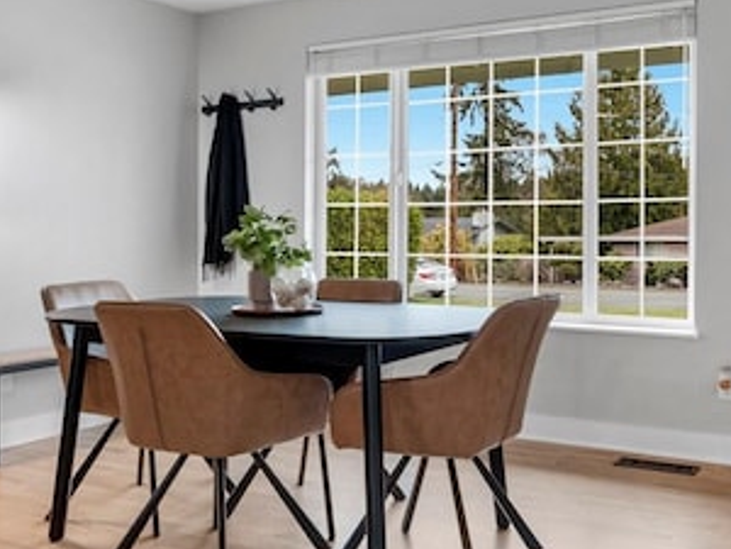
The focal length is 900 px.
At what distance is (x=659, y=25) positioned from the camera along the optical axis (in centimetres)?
412

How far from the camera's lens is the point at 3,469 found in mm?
4105

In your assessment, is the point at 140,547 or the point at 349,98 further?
the point at 349,98

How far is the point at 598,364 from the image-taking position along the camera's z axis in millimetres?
4307

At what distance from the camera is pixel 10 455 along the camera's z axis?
4379 mm

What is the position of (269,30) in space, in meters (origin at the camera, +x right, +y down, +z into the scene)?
(-0.56, -1.43, 5.35)

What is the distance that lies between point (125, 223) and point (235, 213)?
2.03 feet

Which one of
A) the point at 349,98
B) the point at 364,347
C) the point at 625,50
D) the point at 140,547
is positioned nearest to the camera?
the point at 364,347

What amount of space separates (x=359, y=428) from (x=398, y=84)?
2.79m

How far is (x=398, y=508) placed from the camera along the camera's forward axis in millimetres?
3377

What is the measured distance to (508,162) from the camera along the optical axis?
4643 mm

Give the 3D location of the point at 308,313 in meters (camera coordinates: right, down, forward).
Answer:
(-0.19, 0.13, 3.09)

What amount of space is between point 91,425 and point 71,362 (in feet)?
6.46

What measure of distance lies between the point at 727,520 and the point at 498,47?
2517mm

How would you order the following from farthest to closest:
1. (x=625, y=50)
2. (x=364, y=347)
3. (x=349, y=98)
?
(x=349, y=98)
(x=625, y=50)
(x=364, y=347)

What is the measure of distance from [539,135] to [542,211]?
0.38 meters

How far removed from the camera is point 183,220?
563cm

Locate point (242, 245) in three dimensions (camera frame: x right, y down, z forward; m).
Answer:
(-0.41, -0.10, 3.04)

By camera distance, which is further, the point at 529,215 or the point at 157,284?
the point at 157,284

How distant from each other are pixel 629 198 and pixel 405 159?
1288 mm

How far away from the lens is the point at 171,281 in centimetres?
558

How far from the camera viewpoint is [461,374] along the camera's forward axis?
8.15 ft

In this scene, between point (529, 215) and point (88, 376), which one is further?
point (529, 215)
